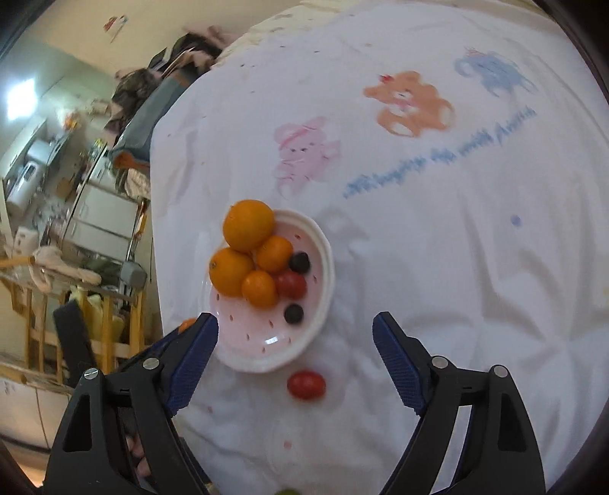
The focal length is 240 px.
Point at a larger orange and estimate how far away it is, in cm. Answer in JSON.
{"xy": [248, 225], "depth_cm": 25.4}
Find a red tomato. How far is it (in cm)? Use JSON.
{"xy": [307, 385], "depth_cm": 19.2}
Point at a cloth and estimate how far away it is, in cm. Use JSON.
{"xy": [459, 203], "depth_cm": 17.3}
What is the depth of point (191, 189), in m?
0.424
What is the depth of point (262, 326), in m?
0.268
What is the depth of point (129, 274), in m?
1.572
